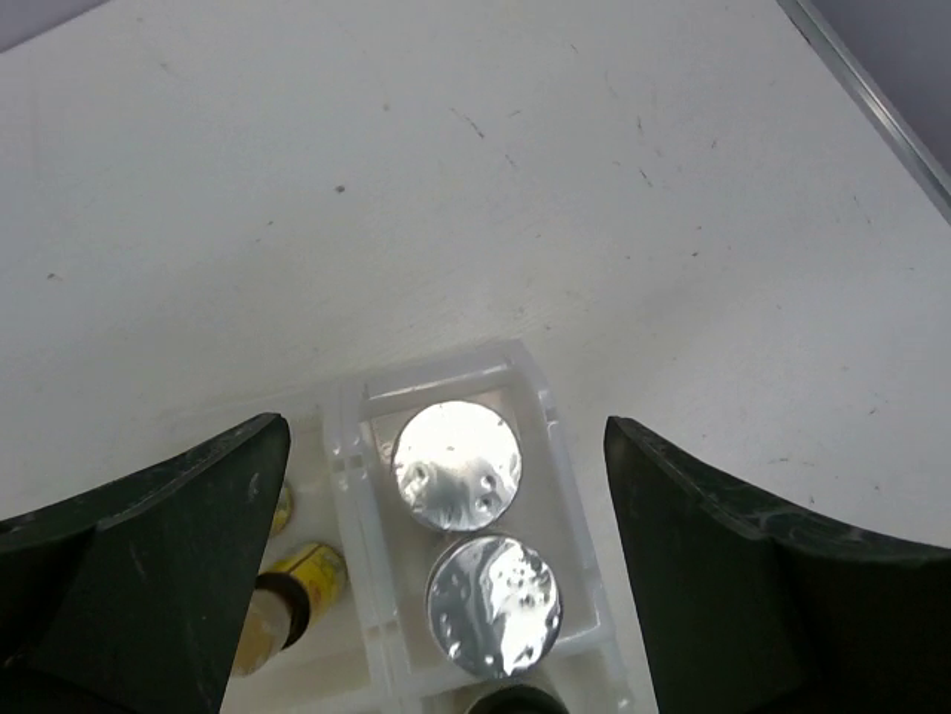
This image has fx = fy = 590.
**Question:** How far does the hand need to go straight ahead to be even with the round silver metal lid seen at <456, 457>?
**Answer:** About 4.6 cm

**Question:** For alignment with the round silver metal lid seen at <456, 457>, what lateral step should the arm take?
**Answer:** Right 0.2 cm

